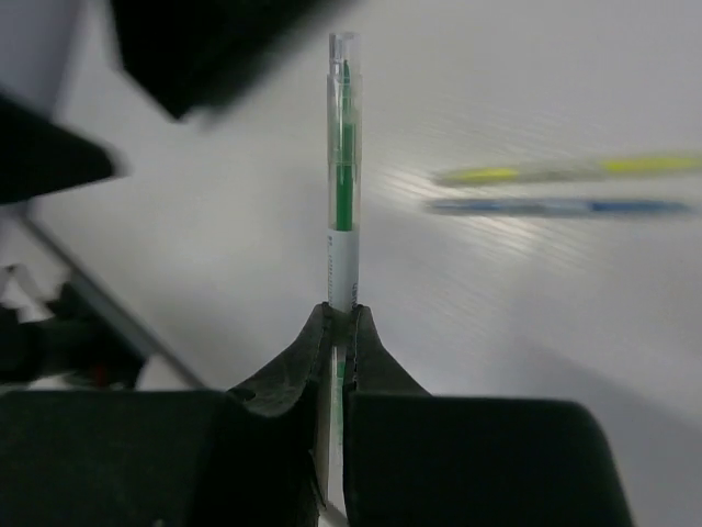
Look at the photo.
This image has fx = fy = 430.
### Depth of the spot at pixel (57, 303) minus depth of the spot at pixel (304, 33), in centimetres? Use a full sentence.
The range offset of the spot at pixel (57, 303) beyond the spot at pixel (304, 33) is 17.2 cm.

### Depth of the spot at pixel (238, 305) minus depth of the spot at pixel (556, 251), in centimetres? Use a full sentence.
The range offset of the spot at pixel (238, 305) beyond the spot at pixel (556, 251) is 13.5 cm.

### Would you say the spot at pixel (540, 90) lies more than 40 cm from where the camera is?
Nope

